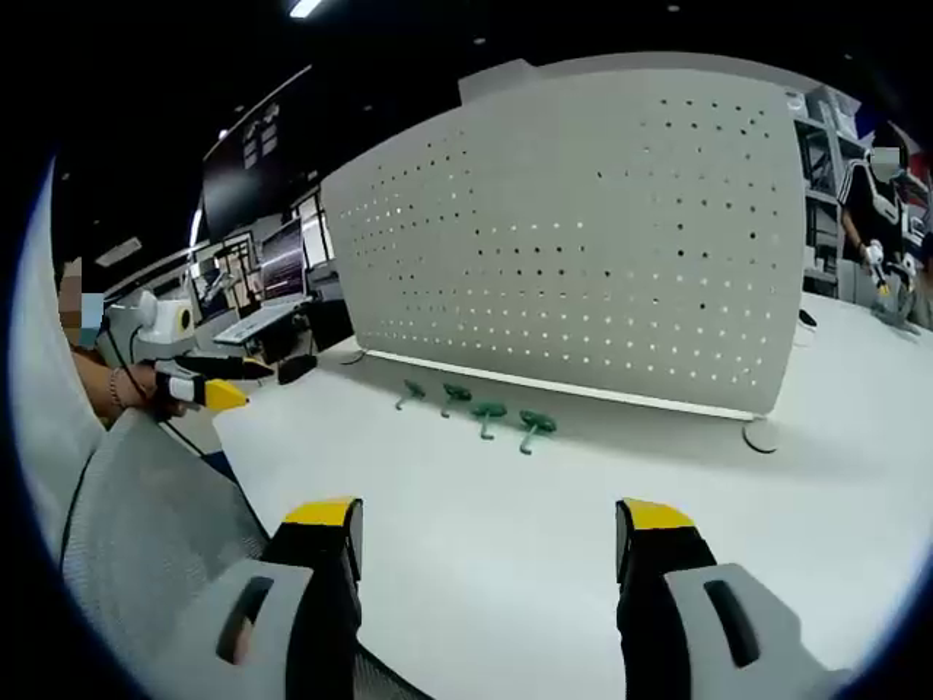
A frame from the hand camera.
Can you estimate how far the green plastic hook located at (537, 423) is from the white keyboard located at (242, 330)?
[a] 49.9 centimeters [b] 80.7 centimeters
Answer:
b
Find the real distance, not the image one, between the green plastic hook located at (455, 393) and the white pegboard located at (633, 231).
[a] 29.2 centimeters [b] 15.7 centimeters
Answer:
a
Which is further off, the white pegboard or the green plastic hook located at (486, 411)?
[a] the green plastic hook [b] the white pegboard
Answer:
a
